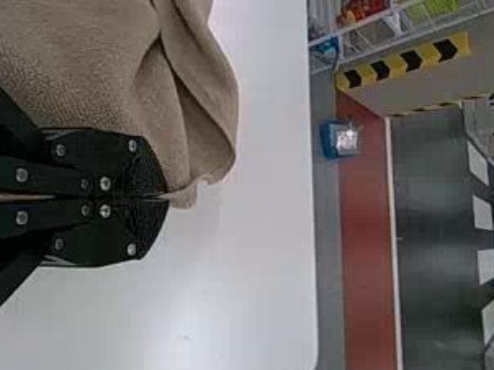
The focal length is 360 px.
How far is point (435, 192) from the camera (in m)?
4.144
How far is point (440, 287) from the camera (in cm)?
389.7
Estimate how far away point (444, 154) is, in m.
4.656
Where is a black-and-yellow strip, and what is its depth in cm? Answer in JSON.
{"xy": [432, 53], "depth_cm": 199.0}
